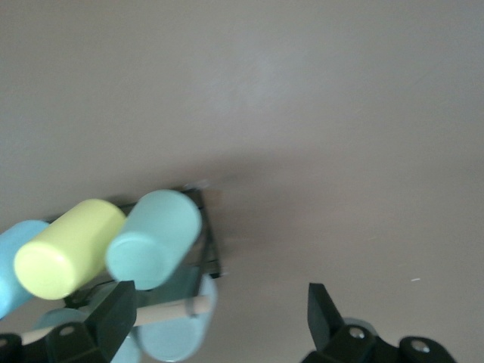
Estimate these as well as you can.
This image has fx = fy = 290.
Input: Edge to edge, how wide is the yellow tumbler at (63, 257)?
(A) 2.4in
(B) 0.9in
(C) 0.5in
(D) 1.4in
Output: A
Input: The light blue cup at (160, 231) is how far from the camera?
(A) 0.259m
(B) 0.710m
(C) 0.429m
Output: A
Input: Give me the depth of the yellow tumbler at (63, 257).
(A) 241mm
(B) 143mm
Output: A
